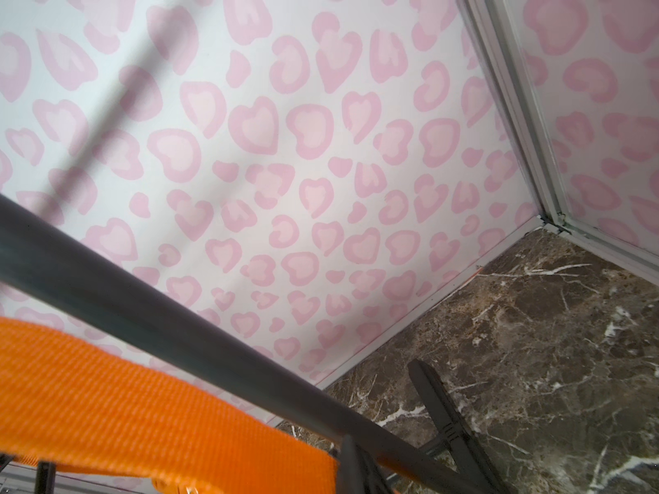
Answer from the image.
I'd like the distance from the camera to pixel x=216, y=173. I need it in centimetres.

Around 44.1 centimetres.

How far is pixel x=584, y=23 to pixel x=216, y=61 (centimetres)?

Around 42.2 centimetres.

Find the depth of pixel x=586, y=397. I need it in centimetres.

Around 34.0 centimetres.

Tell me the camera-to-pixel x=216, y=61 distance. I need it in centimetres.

Around 35.7 centimetres.

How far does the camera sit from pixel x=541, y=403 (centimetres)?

Around 36.6 centimetres.

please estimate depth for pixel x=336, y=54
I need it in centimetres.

Around 34.8 centimetres.

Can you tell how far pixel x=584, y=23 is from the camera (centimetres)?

Around 30.5 centimetres.

